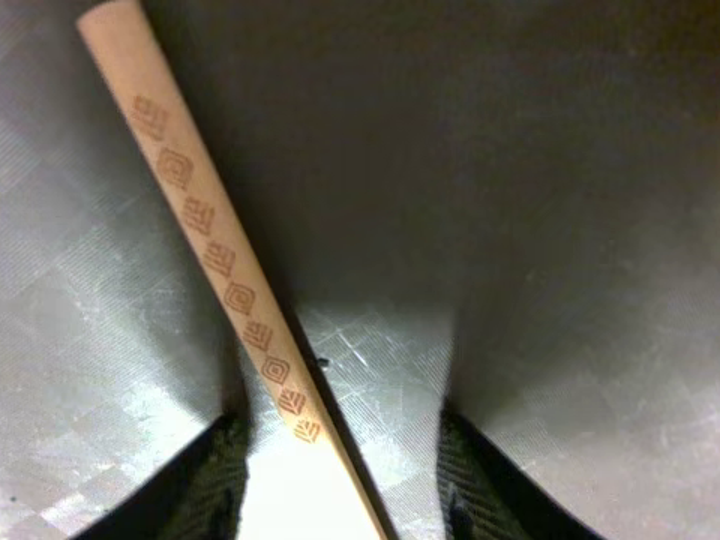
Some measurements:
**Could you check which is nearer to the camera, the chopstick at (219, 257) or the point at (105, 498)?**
the chopstick at (219, 257)

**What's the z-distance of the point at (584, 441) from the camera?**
9.8 cm

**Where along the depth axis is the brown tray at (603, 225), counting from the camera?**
7.8 cm

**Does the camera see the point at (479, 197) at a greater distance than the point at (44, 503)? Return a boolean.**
false

